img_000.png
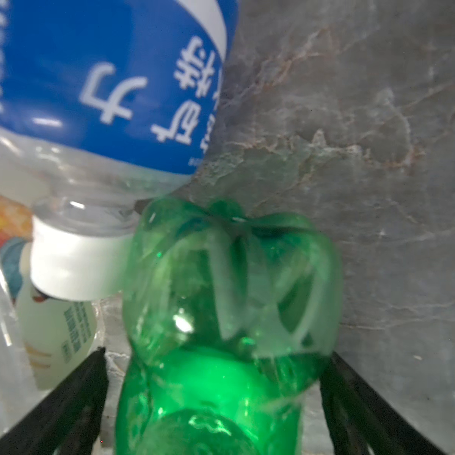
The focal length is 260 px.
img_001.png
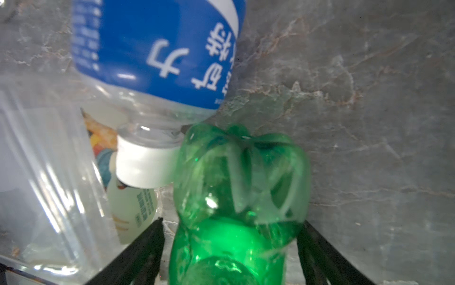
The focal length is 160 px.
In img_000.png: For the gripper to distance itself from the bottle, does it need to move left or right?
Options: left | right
right
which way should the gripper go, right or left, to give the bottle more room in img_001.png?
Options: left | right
right
